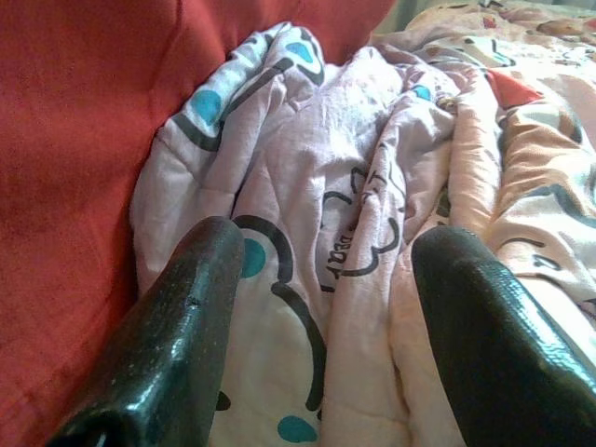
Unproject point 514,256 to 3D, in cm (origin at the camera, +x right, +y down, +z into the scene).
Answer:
(10.9, 1.7, 18.9)

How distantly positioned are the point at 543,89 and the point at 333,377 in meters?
0.361

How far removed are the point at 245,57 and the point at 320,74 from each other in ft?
0.207

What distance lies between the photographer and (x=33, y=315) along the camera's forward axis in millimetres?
172

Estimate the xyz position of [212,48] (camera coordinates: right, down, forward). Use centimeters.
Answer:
(-5.5, -10.9, 23.4)

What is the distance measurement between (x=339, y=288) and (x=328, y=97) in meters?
0.142

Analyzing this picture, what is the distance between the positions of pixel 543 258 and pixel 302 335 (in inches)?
5.59

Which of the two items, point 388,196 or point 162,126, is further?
point 388,196

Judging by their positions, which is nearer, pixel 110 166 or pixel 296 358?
pixel 110 166

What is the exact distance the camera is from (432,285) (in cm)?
9.0

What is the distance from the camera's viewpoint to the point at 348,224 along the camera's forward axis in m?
0.261

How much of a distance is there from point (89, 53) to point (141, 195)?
10.4 cm

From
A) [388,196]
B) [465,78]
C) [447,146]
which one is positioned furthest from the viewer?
[465,78]

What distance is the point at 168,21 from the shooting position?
6.55 inches

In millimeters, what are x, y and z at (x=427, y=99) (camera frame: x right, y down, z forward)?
(117, -113, 341)

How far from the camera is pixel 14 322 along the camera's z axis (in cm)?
16.2

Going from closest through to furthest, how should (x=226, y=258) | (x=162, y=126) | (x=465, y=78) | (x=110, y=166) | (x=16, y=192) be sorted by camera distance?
1. (x=226, y=258)
2. (x=16, y=192)
3. (x=110, y=166)
4. (x=162, y=126)
5. (x=465, y=78)

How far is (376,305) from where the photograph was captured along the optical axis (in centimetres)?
22.8

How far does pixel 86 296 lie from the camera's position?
0.682ft

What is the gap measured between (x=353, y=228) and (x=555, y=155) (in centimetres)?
15.2

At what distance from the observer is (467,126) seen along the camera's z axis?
11.89 inches

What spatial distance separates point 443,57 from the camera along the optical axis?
2.107 feet

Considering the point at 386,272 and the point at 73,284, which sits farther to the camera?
the point at 386,272
